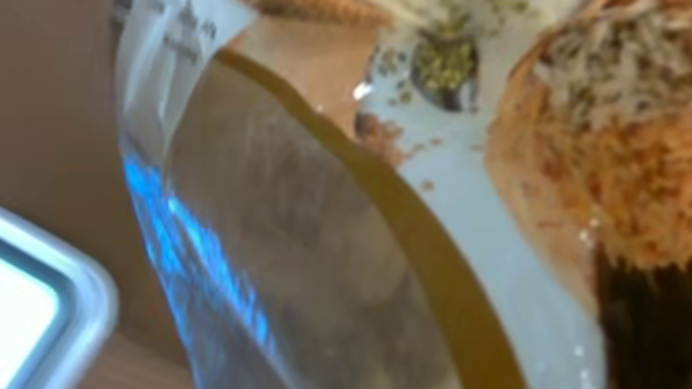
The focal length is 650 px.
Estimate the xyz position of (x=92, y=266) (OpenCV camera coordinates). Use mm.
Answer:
(-105, 30, 269)

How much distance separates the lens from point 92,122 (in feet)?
0.923

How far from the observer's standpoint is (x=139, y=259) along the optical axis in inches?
12.88

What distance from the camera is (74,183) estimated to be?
30.7 cm

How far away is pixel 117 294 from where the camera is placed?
346 millimetres

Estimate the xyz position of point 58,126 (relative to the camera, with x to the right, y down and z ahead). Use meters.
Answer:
(-0.126, -0.030, 0.286)

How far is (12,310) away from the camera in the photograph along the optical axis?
0.798ft

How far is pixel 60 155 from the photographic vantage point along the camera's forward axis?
29.7cm

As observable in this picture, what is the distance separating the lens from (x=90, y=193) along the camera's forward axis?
0.308m

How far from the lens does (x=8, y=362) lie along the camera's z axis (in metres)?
0.236

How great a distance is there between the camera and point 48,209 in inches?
12.62
